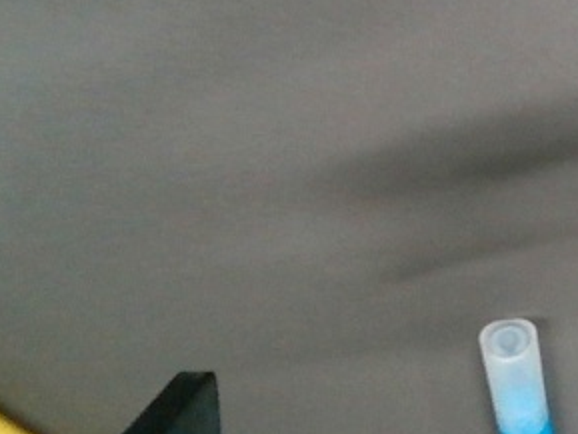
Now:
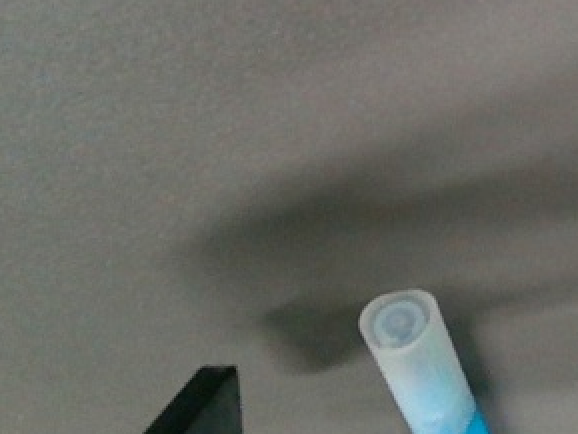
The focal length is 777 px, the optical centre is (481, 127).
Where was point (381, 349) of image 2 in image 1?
[491, 355]
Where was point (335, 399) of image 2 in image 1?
[446, 401]
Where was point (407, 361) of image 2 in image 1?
[510, 369]
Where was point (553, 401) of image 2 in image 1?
out of view
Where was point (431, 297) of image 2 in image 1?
[533, 325]
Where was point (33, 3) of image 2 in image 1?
[331, 114]
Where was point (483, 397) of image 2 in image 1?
[553, 408]
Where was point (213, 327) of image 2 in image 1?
[375, 337]
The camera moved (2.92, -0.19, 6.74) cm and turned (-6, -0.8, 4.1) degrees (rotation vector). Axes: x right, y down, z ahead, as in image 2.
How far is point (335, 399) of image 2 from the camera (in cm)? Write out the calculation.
In image 1: (446, 401)
Lens distortion: small
Corrected for the turn = (446, 401) rotated by (6, 0.8, -4.1) degrees = (474, 314)
Shift in x = 474 - 335 = 139 px
Pixels from centre = 474 - 481 = -7 px
Depth = (focal length * move right - pixels from centre * move ahead) / shift = (777 * 2.92 - (-7) * 6.74) / 139 = (2268.84 - (-47.18)) / 139 = 2316.02 / 139 = 16.7 cm
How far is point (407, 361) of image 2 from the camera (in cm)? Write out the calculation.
In image 1: (510, 369)
Lens distortion: small
Corrected for the turn = (510, 369) rotated by (6, 0.8, -4.1) degrees = (534, 279)
Shift in x = 534 - 407 = 127 px
Pixels from centre = 534 - 481 = 53 px
Depth = (focal length * move right - pixels from centre * move ahead) / shift = (777 * 2.92 - 53 * 6.74) / 127 = (2268.84 - 357.22) / 127 = 1911.62 / 127 = 15.1 cm
